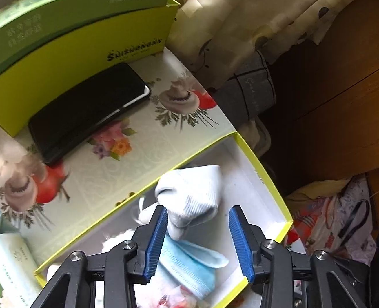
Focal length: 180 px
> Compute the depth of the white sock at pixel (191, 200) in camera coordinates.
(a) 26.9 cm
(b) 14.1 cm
(b)
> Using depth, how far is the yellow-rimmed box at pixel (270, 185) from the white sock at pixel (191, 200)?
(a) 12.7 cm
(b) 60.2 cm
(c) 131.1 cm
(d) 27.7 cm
(a)
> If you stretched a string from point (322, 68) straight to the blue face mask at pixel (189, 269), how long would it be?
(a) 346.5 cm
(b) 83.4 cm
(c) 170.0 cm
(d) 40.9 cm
(b)
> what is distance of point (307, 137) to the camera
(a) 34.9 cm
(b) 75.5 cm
(b)
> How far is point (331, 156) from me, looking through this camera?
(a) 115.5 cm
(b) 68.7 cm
(b)
